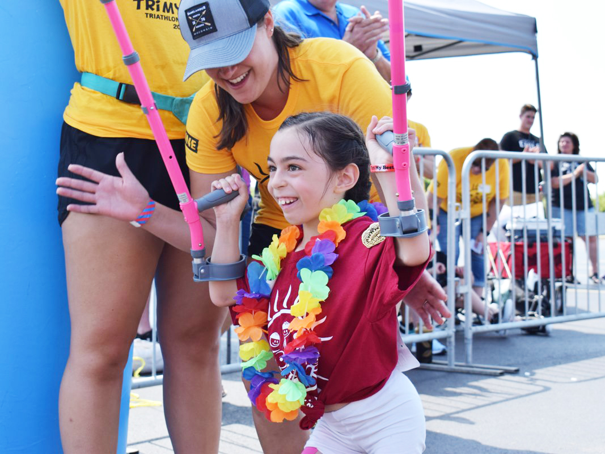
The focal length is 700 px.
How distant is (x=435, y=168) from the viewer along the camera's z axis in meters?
4.76

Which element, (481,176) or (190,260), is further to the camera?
(481,176)

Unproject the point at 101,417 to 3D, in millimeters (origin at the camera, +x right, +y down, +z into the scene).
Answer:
(-558, 529, 1950)

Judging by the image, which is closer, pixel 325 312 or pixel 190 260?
pixel 325 312

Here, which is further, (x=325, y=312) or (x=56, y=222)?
(x=56, y=222)

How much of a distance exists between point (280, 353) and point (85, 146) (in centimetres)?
81

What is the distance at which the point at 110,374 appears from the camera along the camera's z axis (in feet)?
6.53

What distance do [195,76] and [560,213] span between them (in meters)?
4.73

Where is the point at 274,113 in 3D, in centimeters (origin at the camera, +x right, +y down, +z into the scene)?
(-8, -33, 206)

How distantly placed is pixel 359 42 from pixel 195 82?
0.86m

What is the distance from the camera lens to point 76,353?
1.96 m

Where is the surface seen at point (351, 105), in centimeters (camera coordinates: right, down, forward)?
(14, -34, 199)

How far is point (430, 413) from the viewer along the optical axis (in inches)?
142

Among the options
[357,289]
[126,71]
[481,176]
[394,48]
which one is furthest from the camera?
[481,176]

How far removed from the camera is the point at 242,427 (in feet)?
11.3

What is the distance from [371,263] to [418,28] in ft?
17.1

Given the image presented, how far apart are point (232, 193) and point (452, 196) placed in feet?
10.0

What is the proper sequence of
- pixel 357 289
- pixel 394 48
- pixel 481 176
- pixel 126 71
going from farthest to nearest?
pixel 481 176, pixel 126 71, pixel 357 289, pixel 394 48

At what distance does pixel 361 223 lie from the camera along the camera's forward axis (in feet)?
6.00

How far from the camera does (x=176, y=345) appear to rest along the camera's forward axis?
2.20 meters

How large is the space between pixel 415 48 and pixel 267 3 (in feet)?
23.1

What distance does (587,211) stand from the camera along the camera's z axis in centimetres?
619

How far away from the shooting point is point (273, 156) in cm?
189
